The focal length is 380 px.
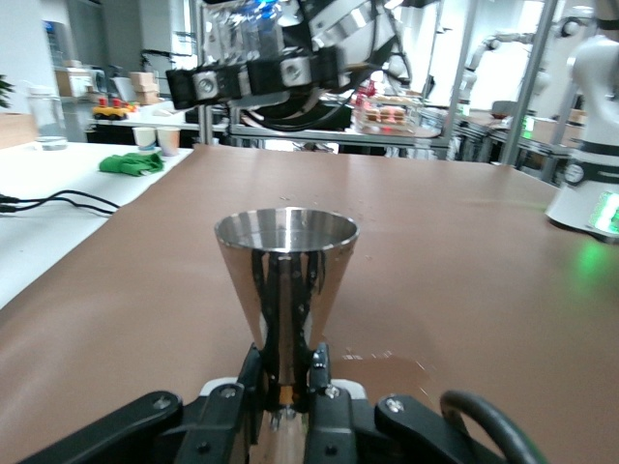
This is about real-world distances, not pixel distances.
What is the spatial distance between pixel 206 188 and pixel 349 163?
55.4 cm

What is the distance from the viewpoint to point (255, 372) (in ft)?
0.445

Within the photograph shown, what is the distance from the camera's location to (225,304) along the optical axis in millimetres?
477

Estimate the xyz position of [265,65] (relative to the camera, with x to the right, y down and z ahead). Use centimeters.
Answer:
(-3.4, -12.3, 26.8)

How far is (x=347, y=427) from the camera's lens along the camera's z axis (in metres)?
0.097

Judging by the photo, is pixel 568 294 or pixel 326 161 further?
pixel 326 161

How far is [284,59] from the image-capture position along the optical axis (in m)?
0.269

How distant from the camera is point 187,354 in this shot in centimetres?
39.0

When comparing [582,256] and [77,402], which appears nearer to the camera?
[77,402]

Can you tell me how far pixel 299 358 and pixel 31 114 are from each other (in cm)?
150.7

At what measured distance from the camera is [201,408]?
11.7cm

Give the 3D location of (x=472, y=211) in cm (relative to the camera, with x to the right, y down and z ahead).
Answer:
(38.6, -6.0, 90.1)

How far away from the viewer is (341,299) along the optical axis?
19.96 inches

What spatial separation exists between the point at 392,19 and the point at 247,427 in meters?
0.351

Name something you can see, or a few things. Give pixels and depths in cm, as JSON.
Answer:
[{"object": "jigger", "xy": [284, 275], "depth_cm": 10.6}]

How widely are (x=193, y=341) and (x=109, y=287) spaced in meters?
0.169

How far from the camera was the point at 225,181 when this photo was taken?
3.233 ft

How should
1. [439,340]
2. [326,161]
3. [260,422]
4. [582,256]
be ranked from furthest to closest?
1. [326,161]
2. [582,256]
3. [439,340]
4. [260,422]
